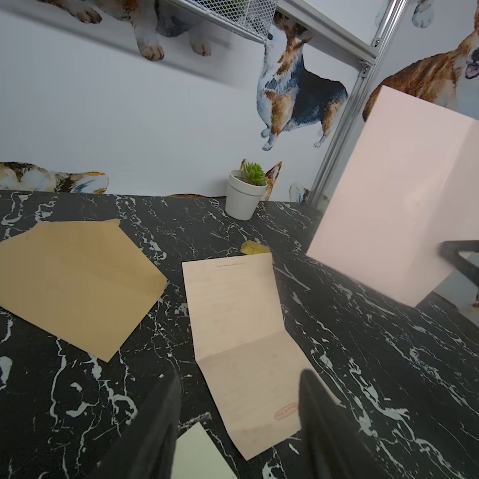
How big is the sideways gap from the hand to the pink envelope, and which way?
174 mm to the right
